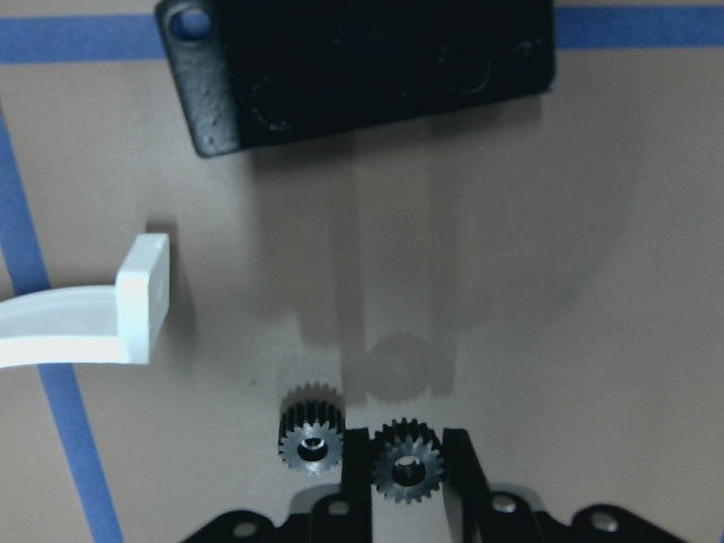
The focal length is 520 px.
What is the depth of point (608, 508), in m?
0.11
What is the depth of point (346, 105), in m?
0.12
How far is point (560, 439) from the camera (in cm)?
18.6
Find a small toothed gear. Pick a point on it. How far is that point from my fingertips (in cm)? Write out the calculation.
Where the fingertips would meet: pixel (405, 461), depth ≈ 16.0 cm
Small toothed gear: pixel (312, 424), depth ≈ 15.8 cm
Ahead = object depth - fingertip depth = 15.8 - 16.0 = -0.2 cm
Right of the fingertips ≈ -2.8 cm
Down from the fingertips ≈ -1.2 cm
Distance = √(ahead² + right² + down²) = √((-0.2)² + (-2.8)² + (-1.2)²) = 3.1 cm
